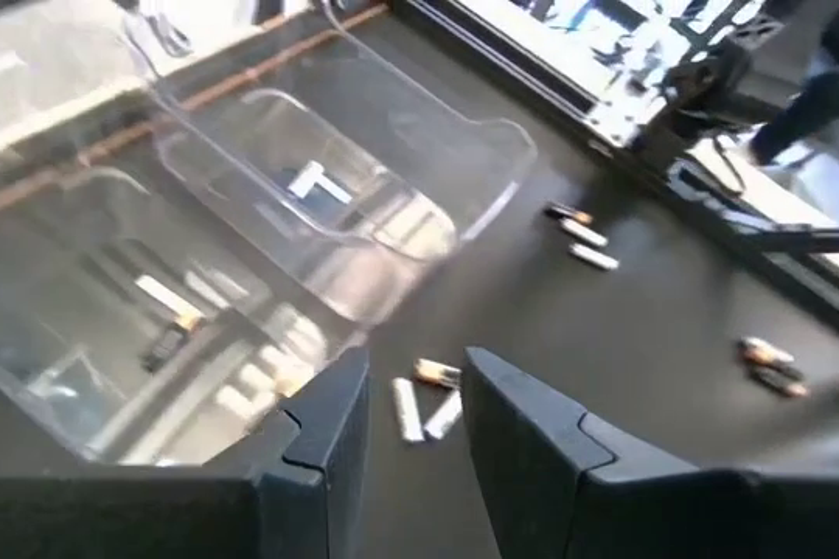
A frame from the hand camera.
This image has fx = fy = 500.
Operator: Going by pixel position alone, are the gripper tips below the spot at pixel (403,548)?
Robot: Nope.
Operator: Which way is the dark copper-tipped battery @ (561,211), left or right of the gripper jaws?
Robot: From what I can see, right.
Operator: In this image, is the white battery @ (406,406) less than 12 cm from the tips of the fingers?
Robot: Nope.
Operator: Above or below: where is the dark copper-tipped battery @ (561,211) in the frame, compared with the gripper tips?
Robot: The dark copper-tipped battery @ (561,211) appears above the gripper tips in the frame.
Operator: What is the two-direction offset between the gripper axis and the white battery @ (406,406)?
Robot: Go 1.5 cm right and 14.0 cm down.
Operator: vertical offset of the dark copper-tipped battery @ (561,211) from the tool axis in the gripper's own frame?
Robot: It's 4.6 cm down in the gripper's frame.
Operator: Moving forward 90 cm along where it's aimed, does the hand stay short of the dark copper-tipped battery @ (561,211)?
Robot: Nope.
